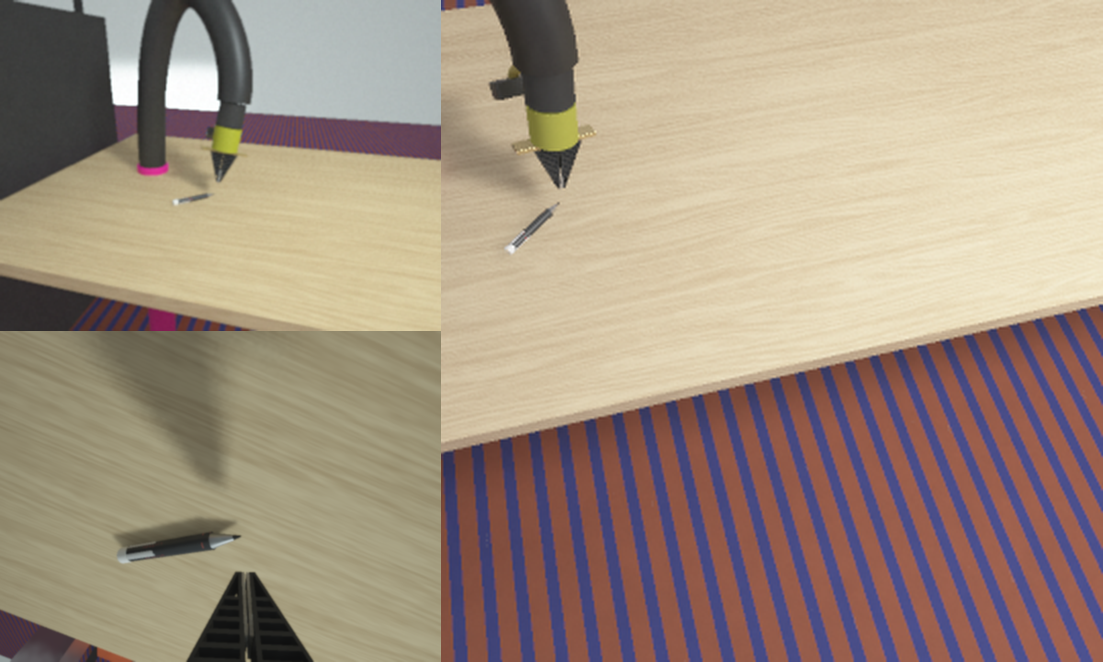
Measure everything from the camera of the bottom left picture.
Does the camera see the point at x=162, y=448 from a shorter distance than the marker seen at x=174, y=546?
yep
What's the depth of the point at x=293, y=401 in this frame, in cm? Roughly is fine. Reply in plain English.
The point at x=293, y=401 has a depth from the camera of 10 centimetres.
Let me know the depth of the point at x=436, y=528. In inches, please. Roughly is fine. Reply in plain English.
The point at x=436, y=528 has a depth from the camera of 5 inches.
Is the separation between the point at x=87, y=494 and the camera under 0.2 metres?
yep
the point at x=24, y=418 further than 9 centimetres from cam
yep
